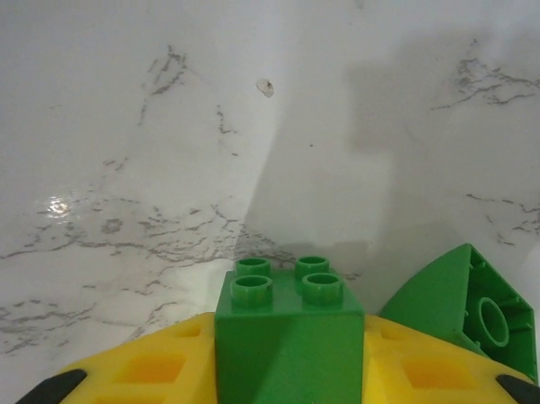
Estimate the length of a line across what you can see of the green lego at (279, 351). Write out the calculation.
True size ~ 3.1 cm
Edge pixels: (216, 351), (362, 351)
Size in pixels = 362 - 216 = 146 px
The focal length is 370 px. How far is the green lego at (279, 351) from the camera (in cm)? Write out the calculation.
Distance from the camera = focal length * true size / size in pixels = 370 * 3.1 / 146 = 7.9 cm
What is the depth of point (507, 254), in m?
0.115
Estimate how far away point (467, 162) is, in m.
0.109
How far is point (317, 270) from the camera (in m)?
0.096
